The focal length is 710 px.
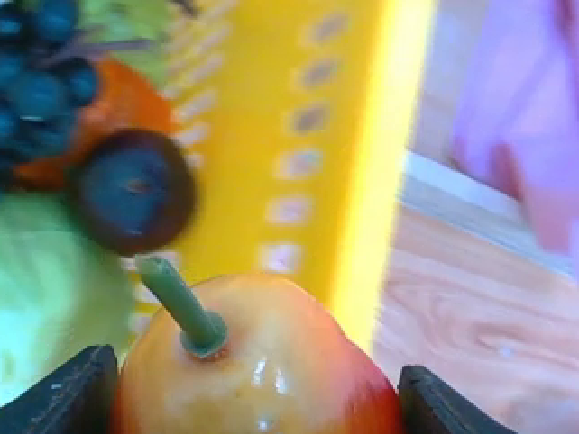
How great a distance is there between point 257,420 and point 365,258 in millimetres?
99

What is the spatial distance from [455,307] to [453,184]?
102mm

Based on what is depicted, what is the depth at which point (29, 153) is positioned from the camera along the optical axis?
26.4 centimetres

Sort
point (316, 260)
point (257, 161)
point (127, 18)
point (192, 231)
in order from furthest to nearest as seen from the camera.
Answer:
1. point (127, 18)
2. point (192, 231)
3. point (257, 161)
4. point (316, 260)

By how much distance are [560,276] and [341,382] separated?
474mm

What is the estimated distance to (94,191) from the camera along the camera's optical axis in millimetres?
272

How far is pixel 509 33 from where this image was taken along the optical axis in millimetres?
527

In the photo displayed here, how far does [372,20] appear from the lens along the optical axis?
213mm

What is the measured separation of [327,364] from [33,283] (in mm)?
178

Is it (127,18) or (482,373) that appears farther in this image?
(482,373)

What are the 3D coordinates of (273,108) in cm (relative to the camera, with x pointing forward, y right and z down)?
(25.6, -0.6, -3.8)

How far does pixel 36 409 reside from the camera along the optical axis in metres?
0.102

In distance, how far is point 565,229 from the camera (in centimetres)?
41.1

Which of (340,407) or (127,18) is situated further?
(127,18)

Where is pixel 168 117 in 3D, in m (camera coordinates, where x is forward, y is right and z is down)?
(0.323, -0.055, -0.045)

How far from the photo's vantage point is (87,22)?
0.321 m

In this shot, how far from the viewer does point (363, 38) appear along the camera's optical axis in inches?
8.48

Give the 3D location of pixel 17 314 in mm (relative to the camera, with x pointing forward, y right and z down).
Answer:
(256, -101, 36)

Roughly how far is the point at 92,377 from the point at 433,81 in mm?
422

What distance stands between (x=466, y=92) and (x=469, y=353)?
18.5 cm

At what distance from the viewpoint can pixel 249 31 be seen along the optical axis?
0.295m

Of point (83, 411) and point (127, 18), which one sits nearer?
point (83, 411)

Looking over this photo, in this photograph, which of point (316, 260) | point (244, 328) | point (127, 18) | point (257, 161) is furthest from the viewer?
point (127, 18)
